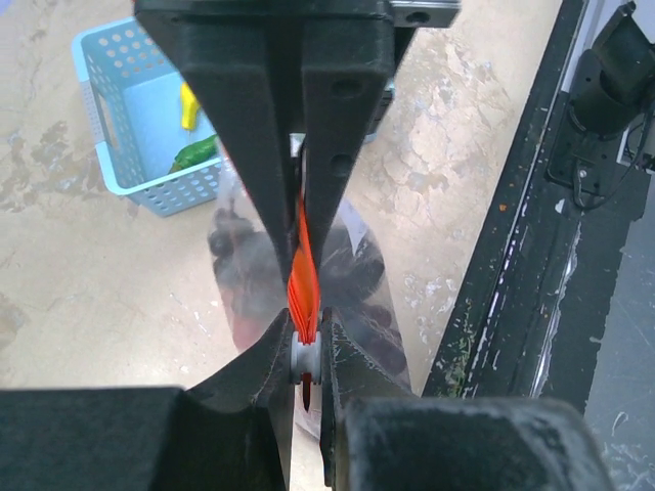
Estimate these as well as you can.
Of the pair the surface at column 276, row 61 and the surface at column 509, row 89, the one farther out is the surface at column 509, row 89.
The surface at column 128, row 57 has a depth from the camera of 46.4 centimeters.
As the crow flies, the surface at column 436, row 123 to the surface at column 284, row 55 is 41.7 centimeters.
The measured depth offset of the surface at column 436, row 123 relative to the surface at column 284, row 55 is 37.9 centimeters.
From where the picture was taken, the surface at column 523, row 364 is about 39.3 centimeters away.
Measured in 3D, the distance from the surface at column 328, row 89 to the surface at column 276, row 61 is 2.0 centimeters.
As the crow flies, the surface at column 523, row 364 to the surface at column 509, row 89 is 33.5 centimeters.
